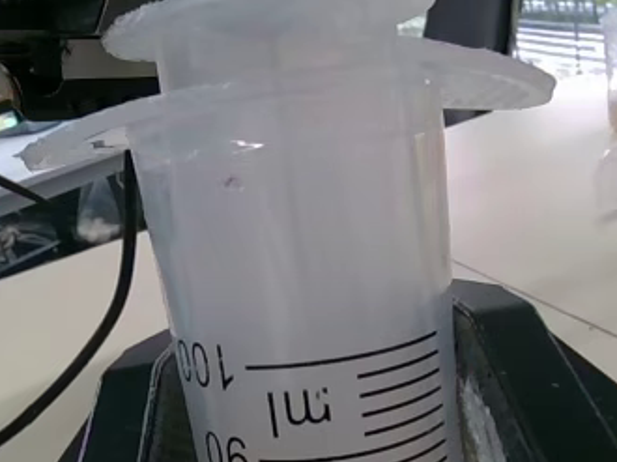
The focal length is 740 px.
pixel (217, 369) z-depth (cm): 7.5
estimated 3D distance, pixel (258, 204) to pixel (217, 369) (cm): 1.8
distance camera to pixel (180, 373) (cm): 8.1
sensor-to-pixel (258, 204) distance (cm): 7.2
